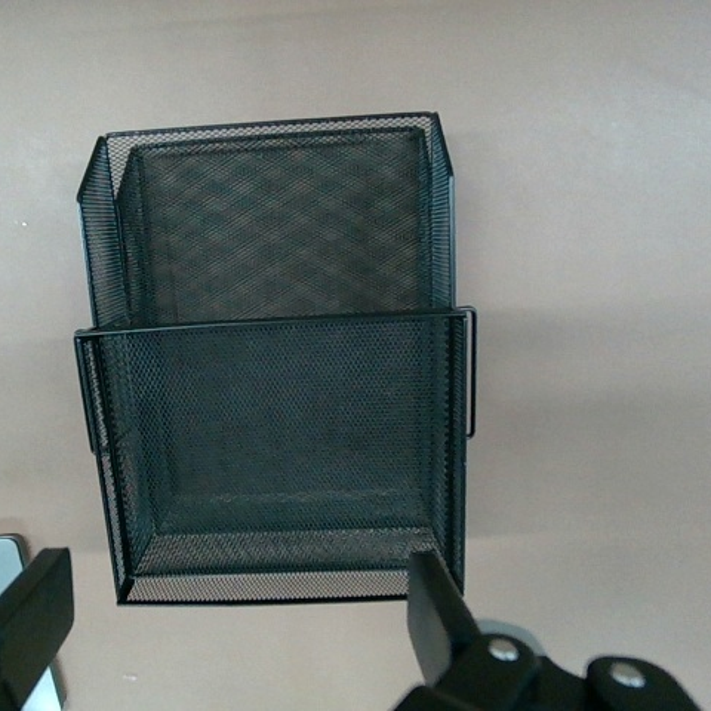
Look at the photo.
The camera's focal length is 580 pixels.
Q: how far are the fingertips from the basket near (271, 371)?
[A] 183 mm [B] 355 mm
Answer: B
